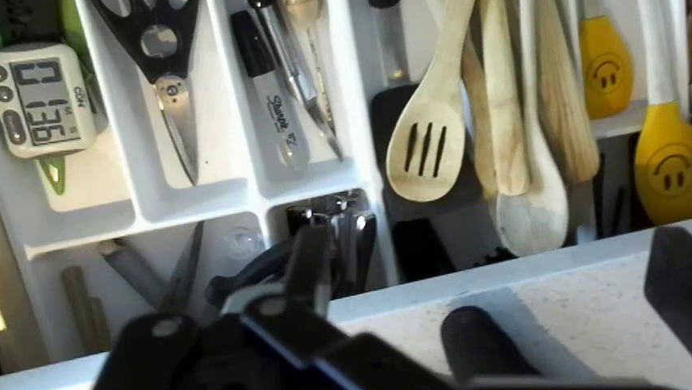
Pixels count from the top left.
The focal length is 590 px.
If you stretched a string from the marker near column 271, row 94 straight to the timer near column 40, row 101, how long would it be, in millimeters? Looks like 172 mm.
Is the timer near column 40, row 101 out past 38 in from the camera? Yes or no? No.
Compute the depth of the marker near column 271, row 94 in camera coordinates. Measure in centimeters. Looks like 48.9 cm.
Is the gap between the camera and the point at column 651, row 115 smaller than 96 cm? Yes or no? Yes.
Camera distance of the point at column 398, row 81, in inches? It's 20.0 in away.
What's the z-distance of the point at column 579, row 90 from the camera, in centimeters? 47.3 cm or so.
